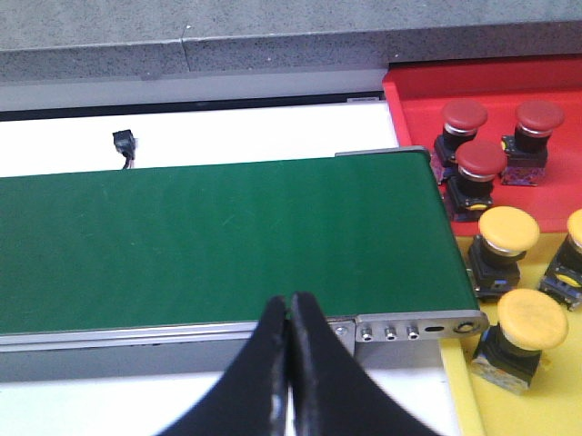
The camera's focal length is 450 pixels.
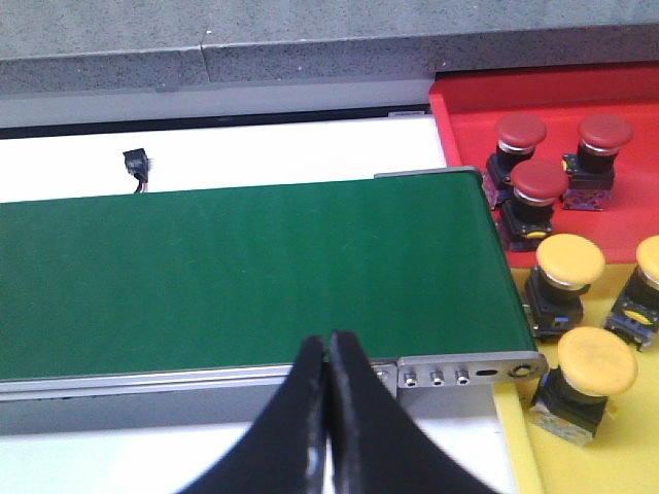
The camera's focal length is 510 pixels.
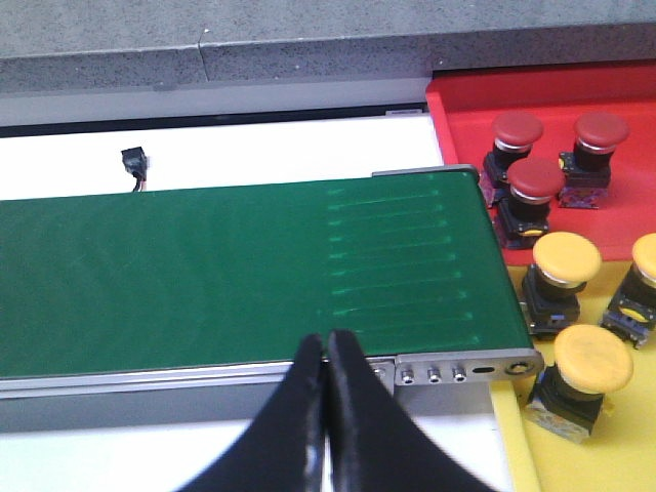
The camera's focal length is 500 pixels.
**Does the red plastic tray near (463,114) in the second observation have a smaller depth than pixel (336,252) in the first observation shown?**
nope

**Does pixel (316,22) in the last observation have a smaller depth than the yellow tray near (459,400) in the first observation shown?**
nope

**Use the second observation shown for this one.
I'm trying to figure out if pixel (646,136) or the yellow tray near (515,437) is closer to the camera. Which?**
the yellow tray near (515,437)

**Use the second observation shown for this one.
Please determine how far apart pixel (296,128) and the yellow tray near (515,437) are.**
14.6 in

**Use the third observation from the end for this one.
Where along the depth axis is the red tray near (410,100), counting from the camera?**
20.9 in

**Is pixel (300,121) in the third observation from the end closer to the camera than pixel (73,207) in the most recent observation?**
nope

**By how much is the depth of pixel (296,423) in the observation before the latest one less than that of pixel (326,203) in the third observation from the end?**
10.4 in

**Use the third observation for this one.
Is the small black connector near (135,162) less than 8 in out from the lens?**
nope

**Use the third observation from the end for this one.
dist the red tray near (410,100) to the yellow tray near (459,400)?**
14.0 in

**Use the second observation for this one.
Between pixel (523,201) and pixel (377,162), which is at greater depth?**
pixel (377,162)

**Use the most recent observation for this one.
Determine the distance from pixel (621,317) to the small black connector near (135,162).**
17.0 in

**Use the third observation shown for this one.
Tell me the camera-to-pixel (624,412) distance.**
12.4 in

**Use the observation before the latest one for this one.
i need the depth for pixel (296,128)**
21.3 in

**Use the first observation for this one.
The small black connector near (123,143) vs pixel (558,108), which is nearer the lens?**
pixel (558,108)

